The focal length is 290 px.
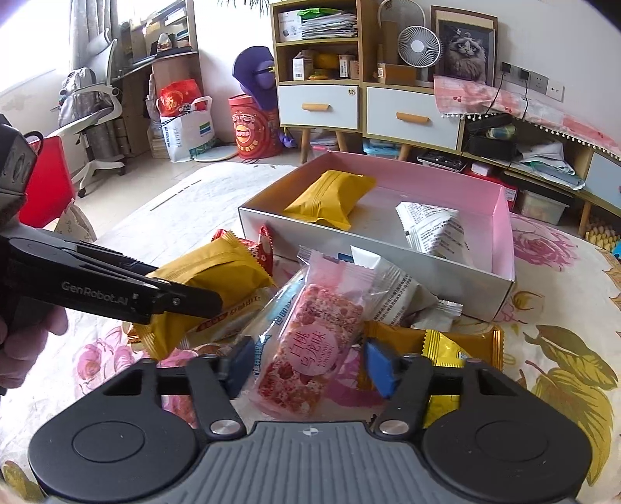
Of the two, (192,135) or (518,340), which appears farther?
(192,135)

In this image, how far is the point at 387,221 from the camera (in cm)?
32.0

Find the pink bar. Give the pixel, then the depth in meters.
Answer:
[310, 349], 0.149 meters

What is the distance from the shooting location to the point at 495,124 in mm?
764

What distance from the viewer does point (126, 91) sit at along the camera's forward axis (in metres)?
1.527

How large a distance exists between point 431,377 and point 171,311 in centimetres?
13.0

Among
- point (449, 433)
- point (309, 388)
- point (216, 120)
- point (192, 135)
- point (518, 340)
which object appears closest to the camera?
point (449, 433)

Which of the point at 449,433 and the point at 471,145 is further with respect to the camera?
the point at 471,145

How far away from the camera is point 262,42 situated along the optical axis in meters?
1.164

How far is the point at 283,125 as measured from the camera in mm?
1190

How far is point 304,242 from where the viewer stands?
0.254 meters

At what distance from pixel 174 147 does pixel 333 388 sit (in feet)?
5.944

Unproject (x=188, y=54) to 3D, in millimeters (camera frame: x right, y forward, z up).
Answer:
(-811, 1352, 1438)

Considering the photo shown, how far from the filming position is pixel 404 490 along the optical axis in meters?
0.037

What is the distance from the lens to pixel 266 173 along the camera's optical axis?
1.476 feet

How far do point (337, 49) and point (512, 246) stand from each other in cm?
129.0

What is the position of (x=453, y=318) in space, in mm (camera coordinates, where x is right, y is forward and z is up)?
(105, 194, -33)

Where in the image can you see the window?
(23, 58)

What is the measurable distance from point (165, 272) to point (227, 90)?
1.762m
